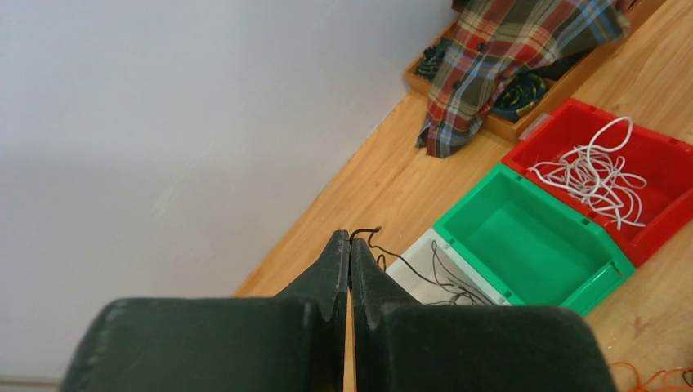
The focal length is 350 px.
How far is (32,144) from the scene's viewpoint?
15.76 inches

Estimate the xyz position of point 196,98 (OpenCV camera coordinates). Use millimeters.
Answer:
(-214, -139, 480)

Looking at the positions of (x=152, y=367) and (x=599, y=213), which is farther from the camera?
(x=599, y=213)

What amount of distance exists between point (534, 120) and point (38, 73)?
0.611 m

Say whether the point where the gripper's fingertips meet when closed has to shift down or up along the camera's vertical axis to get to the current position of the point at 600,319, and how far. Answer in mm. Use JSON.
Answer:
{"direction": "down", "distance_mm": 116}

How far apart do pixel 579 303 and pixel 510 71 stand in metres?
0.297

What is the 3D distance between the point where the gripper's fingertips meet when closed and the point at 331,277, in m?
0.052

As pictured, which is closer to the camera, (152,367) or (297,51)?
(152,367)

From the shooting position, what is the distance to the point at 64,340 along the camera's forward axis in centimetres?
53.5

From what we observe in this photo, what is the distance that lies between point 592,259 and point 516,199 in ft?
0.364

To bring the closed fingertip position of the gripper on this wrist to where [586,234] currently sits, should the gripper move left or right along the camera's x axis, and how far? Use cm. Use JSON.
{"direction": "right", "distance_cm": 25.2}

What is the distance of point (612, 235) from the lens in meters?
0.361

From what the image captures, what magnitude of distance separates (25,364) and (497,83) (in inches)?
31.17

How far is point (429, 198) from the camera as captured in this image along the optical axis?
569mm

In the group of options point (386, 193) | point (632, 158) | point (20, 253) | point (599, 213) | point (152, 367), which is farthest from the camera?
point (386, 193)

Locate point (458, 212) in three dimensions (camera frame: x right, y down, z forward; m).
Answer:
(0.135, 0.017, 0.452)

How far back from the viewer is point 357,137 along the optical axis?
68.5cm

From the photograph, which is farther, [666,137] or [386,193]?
[386,193]

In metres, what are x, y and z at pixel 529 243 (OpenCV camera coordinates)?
(0.233, 0.058, 0.461)

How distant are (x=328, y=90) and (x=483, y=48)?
0.818ft

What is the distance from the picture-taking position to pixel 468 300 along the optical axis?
0.463 m

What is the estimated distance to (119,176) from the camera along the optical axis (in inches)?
18.52

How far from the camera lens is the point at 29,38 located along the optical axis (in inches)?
14.14

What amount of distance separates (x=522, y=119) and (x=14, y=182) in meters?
0.646

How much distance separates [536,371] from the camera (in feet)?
0.101

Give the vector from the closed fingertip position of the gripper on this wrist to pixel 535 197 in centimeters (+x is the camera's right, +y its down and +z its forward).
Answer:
(21.7, -2.1, 26.5)

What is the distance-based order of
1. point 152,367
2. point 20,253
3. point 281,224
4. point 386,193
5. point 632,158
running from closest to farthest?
point 152,367
point 632,158
point 20,253
point 386,193
point 281,224
